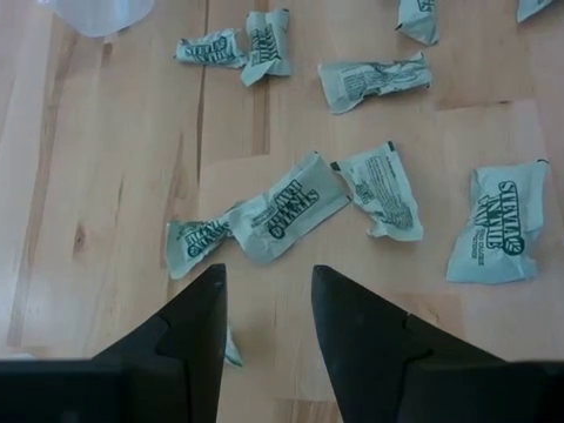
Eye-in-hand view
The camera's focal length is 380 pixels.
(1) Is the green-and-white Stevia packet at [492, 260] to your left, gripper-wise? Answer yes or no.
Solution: no
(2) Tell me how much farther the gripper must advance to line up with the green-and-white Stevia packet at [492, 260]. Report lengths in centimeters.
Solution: about 4.9 cm
